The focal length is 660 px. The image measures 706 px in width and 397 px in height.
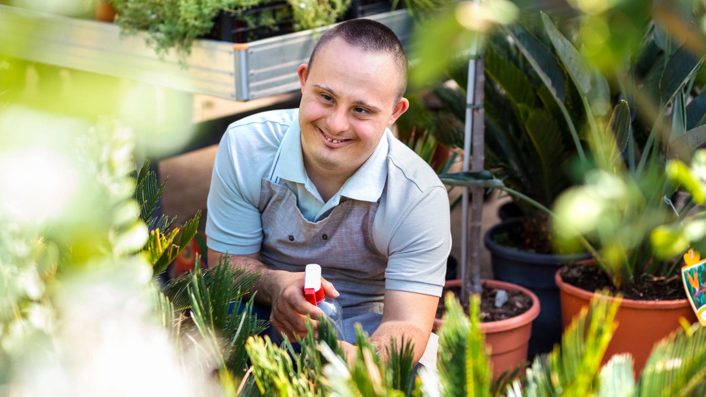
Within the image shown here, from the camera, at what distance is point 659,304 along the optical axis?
2094 mm

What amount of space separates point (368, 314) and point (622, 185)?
3.48 feet

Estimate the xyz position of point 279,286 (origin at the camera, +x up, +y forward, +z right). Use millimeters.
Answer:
(-199, 1479, -165)

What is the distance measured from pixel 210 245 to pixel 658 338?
1463 millimetres

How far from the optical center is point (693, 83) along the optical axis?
2396mm

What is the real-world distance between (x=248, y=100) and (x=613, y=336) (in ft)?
4.71

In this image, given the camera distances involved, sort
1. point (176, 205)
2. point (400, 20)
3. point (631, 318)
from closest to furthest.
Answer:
point (631, 318) → point (400, 20) → point (176, 205)

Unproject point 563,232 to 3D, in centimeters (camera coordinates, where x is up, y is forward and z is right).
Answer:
(-3, 56, 18)

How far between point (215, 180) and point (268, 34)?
0.93 metres

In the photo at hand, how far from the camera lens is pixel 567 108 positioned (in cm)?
257

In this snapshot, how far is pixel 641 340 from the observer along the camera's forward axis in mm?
2152

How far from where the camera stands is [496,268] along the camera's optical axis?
275 cm

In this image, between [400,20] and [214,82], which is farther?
[400,20]

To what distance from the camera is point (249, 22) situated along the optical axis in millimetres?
2328

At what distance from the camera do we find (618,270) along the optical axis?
2191mm

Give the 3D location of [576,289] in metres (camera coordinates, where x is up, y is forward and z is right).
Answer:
(-0.30, 2.19, 0.74)

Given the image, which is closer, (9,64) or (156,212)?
(9,64)

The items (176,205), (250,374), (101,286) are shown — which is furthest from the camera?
(176,205)

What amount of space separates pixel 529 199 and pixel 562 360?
1.43 meters

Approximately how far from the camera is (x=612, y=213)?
72cm

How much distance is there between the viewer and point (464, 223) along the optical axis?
2270mm

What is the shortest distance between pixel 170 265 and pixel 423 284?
155 centimetres

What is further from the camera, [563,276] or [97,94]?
[563,276]
